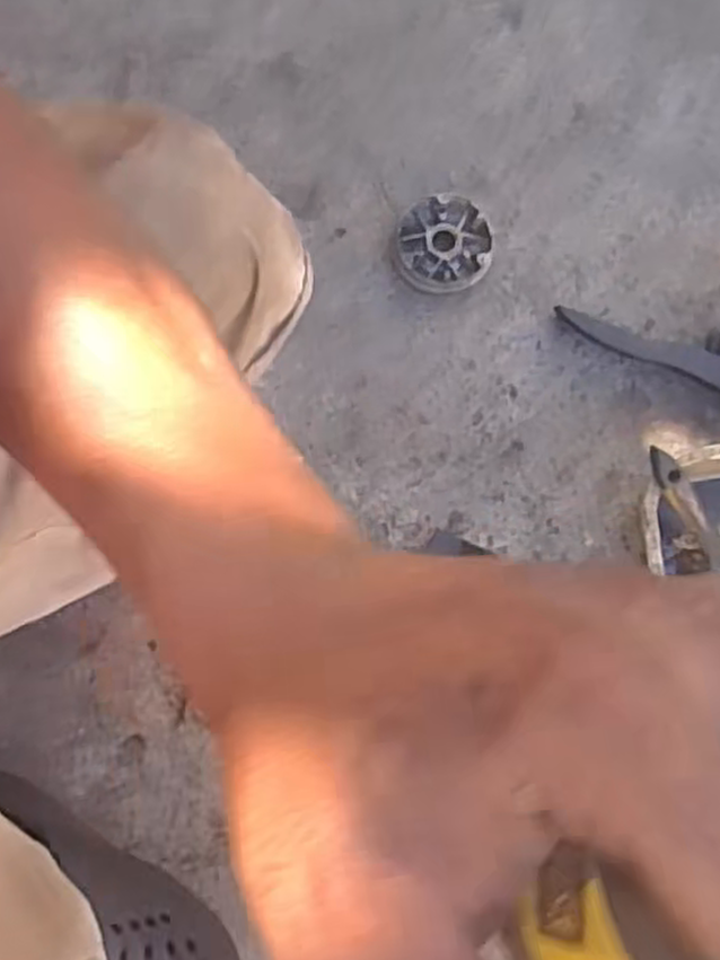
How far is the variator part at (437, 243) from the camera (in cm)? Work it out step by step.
Edges: (392, 243), (494, 243)
Actual span: about 8.8 cm
Apparent span = 494 - 392 = 102 px
Focal length: about 860 px
Distance from the camera = focal length * actual span / apparent span = 860 * 8.8 / 102 = 74.2 cm
